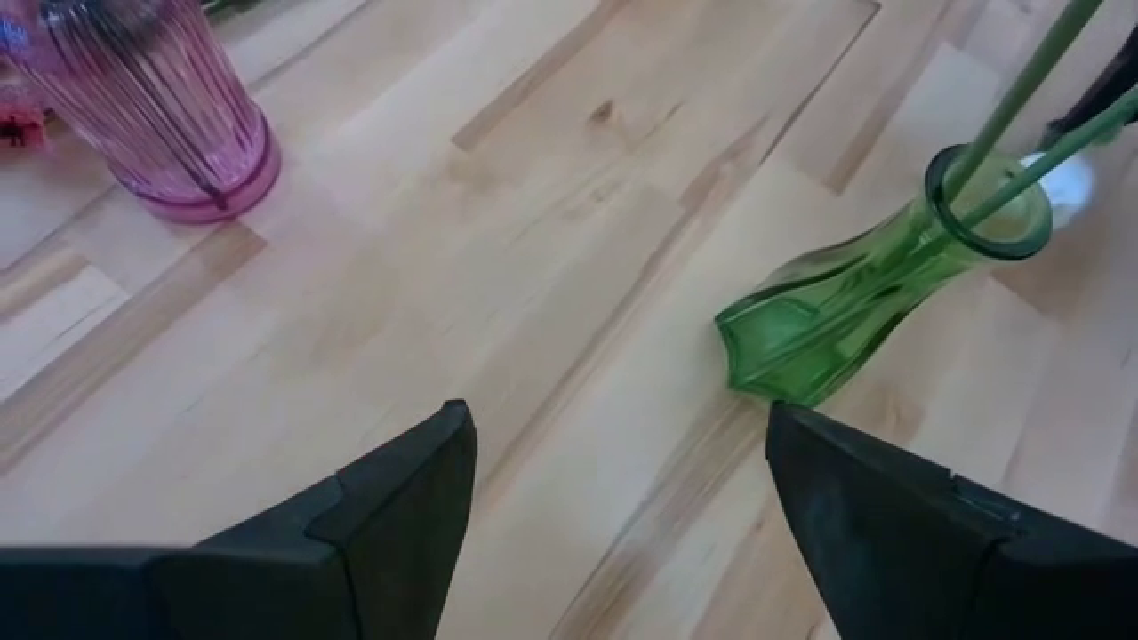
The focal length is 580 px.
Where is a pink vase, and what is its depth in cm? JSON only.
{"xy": [125, 63], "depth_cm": 18.6}
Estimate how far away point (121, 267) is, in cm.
24.4
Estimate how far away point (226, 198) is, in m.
0.249
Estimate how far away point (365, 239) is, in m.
0.264
